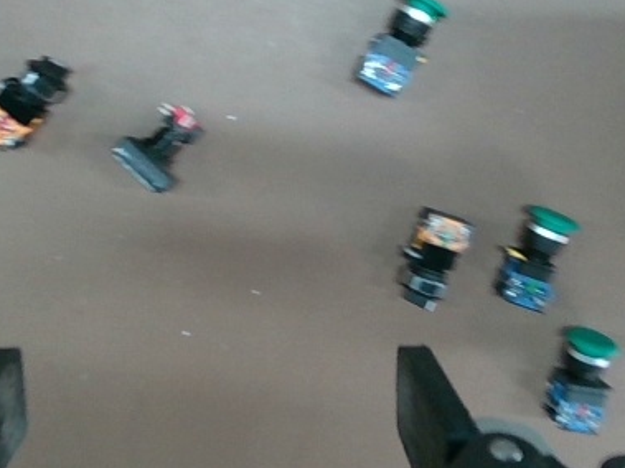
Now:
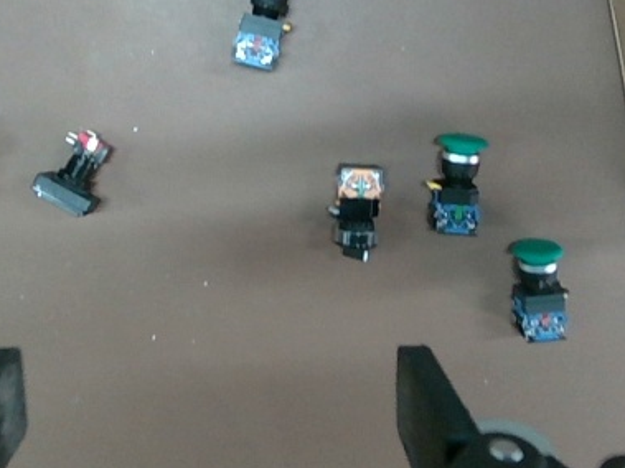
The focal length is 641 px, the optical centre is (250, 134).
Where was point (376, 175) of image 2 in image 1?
[465, 230]
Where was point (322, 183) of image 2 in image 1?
[402, 221]
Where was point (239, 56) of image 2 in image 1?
[366, 75]
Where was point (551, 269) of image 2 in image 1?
[602, 363]
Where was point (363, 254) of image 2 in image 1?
[426, 303]
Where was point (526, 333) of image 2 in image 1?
[558, 419]
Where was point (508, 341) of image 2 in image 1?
[533, 421]
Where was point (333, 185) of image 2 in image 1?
[413, 226]
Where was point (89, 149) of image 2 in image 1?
[183, 125]
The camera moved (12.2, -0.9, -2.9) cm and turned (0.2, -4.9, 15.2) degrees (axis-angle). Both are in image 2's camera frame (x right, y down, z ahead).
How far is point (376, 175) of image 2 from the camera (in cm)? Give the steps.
Same point in image 1: (465, 230)
Lens distortion: small
Corrected for the turn = (465, 230) rotated by (-0.2, 4.9, -15.2) degrees = (546, 166)
Disparity in x = 546 - 376 = 170 px
Pixels from centre = 546 - 250 = 296 px
Depth = (focal length · move right - pixels from centre · move ahead) / disparity = (641 · 12.2 - 296 · (-2.9)) / 170 = (7820.2 - (-858.4)) / 170 = 8678.6 / 170 = 51.1 cm
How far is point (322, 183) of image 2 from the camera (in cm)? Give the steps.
Same point in image 1: (402, 221)
Lens distortion: small
Corrected for the turn = (402, 221) rotated by (-0.2, 4.9, -15.2) degrees = (479, 174)
Disparity in x = 479 - 322 = 157 px
Pixels from centre = 479 - 250 = 229 px
Depth = (focal length · move right - pixels from centre · move ahead) / disparity = (641 · 12.2 - 229 · (-2.9)) / 157 = (7820.2 - (-664.1)) / 157 = 8484.3 / 157 = 54.0 cm
